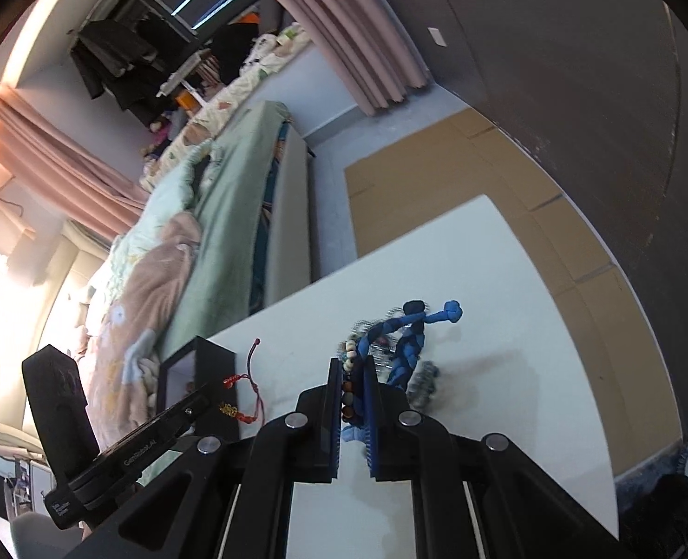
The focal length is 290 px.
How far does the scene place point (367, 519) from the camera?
15.4cm

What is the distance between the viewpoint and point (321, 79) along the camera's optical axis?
1.300 m

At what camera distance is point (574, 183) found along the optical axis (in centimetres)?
53.7

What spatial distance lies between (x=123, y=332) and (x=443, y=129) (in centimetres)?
130.7

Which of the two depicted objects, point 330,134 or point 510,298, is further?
point 330,134

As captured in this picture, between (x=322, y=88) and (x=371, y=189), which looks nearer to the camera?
(x=371, y=189)

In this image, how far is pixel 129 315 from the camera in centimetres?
49.8

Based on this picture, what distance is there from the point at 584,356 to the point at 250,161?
1.068 meters

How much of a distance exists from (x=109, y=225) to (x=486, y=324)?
254.6 cm

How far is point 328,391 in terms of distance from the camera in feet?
0.308

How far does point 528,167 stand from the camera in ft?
2.369

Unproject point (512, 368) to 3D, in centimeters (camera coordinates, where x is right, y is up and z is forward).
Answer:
(11.0, -5.7, 15.7)

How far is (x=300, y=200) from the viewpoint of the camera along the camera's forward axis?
1.061 metres

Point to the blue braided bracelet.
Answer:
[407, 348]

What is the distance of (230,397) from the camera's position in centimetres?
28.2

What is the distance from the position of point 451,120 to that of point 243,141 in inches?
34.39

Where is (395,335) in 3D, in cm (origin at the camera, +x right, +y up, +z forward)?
(4.2, -4.5, 22.5)

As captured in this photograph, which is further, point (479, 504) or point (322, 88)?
point (322, 88)
